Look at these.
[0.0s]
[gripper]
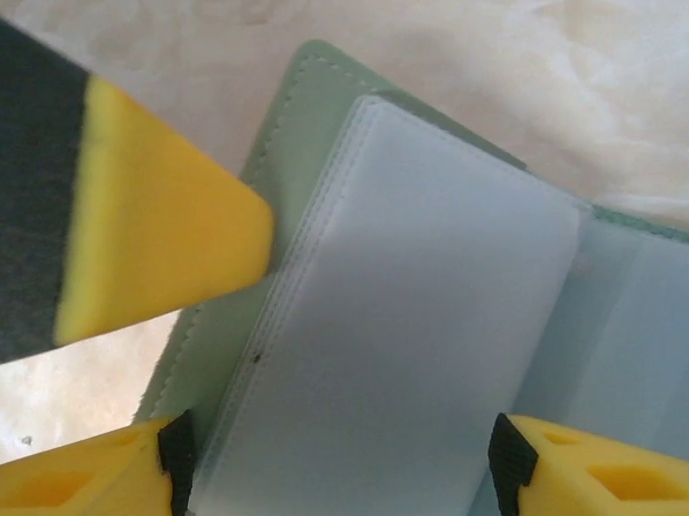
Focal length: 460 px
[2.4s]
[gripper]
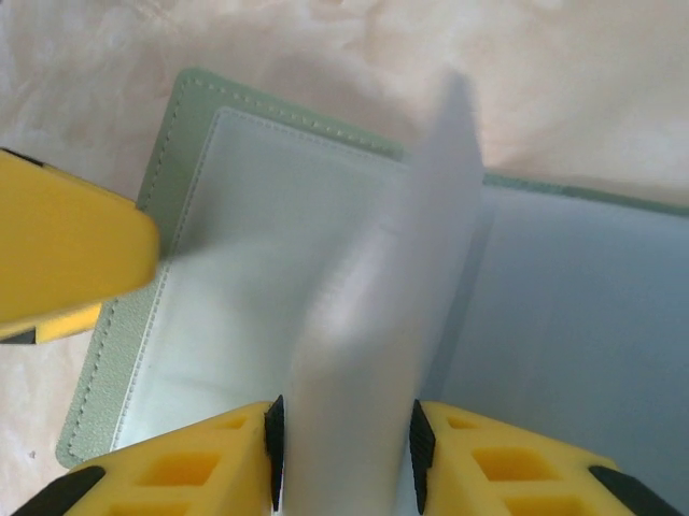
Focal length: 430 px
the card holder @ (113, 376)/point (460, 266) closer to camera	Point (460, 266).
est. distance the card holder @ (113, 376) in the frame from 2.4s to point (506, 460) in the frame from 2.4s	0.113 m.
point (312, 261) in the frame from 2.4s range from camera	0.124 m.
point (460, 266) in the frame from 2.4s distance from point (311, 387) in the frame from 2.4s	0.049 m.
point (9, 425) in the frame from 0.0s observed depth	0.173 m.
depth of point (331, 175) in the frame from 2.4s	0.125 m.
